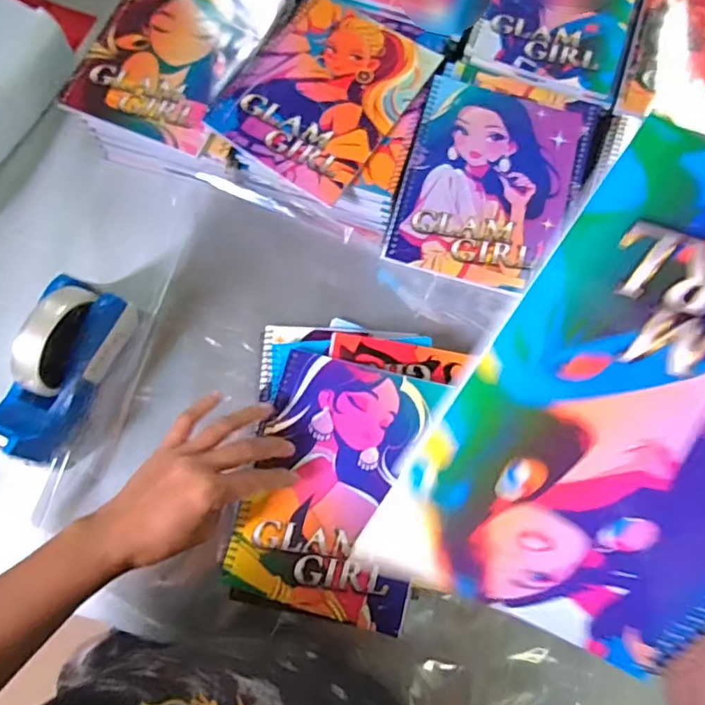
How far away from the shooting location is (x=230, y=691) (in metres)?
0.27

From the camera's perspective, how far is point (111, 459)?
489mm

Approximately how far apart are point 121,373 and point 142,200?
0.578ft

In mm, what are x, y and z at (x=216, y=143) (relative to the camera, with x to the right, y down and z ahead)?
(-127, -196, 494)

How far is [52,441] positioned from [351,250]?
0.32m

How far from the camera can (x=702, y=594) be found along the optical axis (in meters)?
0.23

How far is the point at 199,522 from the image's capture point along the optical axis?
380 millimetres

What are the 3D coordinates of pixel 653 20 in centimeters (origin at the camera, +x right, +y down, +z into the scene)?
(30.6, -33.9, 53.8)

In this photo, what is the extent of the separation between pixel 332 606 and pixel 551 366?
31.5 cm

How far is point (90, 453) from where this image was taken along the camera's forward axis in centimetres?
48.2

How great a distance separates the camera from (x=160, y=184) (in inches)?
21.04

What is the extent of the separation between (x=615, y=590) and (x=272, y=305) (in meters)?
0.39

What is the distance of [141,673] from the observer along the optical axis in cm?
27.0

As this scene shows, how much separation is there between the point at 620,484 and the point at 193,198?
46.4cm

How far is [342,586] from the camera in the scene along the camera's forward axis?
427 millimetres

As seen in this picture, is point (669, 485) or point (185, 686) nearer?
point (669, 485)

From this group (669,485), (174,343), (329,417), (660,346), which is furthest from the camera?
(174,343)

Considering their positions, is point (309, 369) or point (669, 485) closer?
point (669, 485)

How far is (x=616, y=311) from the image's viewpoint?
17.3 centimetres

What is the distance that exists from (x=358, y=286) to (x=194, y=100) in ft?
0.78

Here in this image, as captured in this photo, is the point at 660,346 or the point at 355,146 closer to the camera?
the point at 660,346

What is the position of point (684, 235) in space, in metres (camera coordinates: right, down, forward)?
(0.099, -0.035, 0.161)

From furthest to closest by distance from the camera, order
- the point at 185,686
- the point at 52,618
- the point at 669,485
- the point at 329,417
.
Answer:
the point at 329,417 → the point at 52,618 → the point at 185,686 → the point at 669,485
